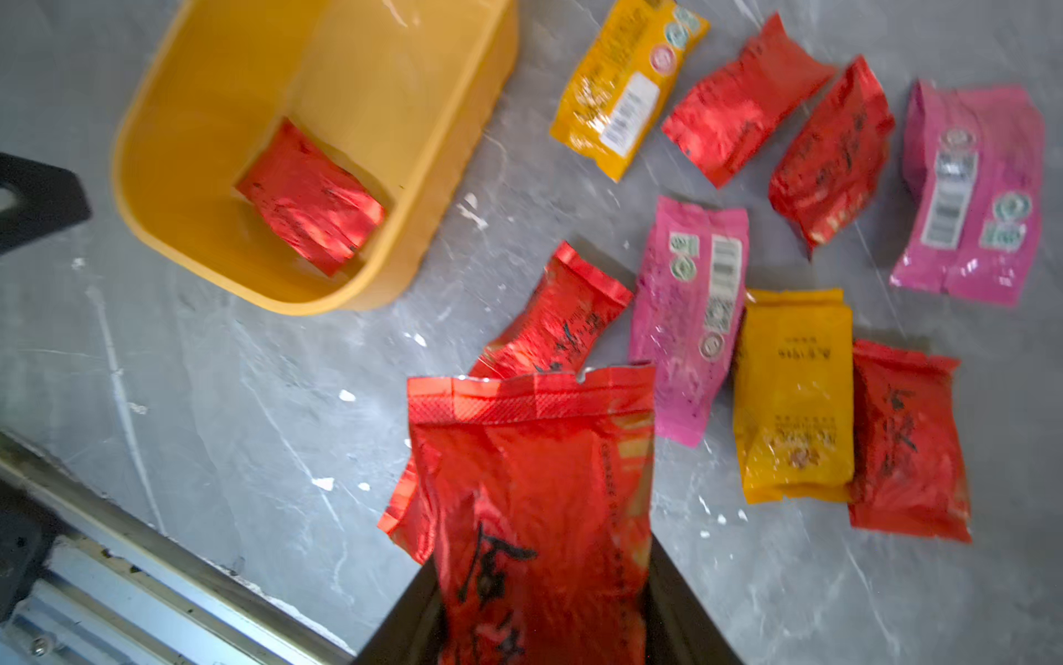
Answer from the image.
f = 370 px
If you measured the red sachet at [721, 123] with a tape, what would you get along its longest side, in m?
~0.095m.
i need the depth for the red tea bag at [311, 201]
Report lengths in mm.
~232mm.
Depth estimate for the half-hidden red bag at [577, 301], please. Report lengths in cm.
~21.9cm.
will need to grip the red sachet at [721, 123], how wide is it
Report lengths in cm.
~4.9cm.
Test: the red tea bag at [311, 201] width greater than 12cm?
Nope.
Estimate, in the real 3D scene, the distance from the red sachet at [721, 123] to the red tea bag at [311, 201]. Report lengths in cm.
~25.7cm.
